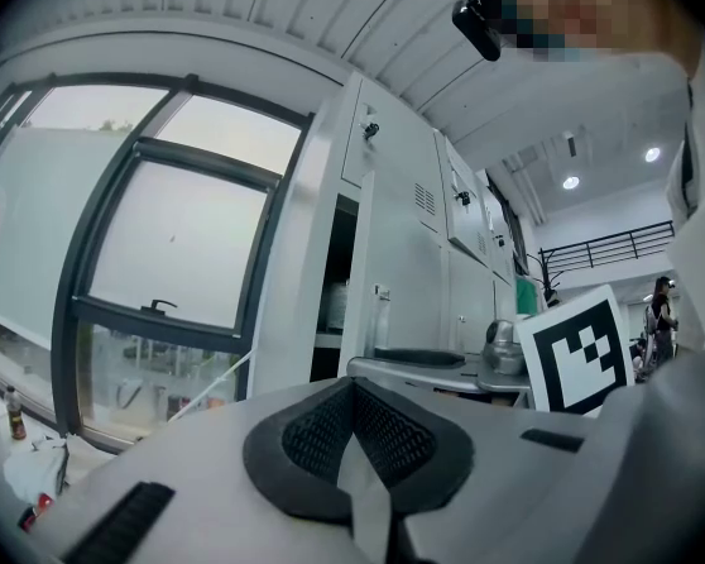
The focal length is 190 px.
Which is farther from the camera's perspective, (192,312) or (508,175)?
(508,175)

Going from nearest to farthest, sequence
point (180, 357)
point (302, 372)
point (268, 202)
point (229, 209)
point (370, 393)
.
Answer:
point (370, 393), point (302, 372), point (180, 357), point (229, 209), point (268, 202)

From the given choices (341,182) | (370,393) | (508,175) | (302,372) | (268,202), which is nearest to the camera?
(370,393)

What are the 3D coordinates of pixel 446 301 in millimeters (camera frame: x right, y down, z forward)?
(198, 41, 377)

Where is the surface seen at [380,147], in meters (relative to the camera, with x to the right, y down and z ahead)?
(0.060, -0.285, 0.351)

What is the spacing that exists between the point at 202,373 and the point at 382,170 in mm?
1054

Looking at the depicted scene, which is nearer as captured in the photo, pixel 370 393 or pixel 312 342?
pixel 370 393

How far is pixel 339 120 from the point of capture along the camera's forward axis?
1.000ft

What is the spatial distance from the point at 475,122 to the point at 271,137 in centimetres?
167.7

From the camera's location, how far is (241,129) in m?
0.91

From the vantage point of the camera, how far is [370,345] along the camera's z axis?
17.9 centimetres

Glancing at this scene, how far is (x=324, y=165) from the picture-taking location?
28.0cm

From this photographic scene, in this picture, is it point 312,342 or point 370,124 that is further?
point 370,124

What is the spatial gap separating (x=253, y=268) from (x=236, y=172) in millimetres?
528

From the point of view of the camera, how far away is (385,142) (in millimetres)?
365

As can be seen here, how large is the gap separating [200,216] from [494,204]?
1398 mm

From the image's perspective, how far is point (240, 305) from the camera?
0.80m

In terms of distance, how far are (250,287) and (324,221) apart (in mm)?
735

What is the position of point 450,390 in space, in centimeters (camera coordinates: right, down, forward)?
(5.8, 6.4, 9.7)

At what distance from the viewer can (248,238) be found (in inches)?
33.85

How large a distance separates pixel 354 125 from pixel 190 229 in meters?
0.86

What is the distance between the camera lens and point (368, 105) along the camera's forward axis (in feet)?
1.19

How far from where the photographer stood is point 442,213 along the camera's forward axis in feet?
1.43
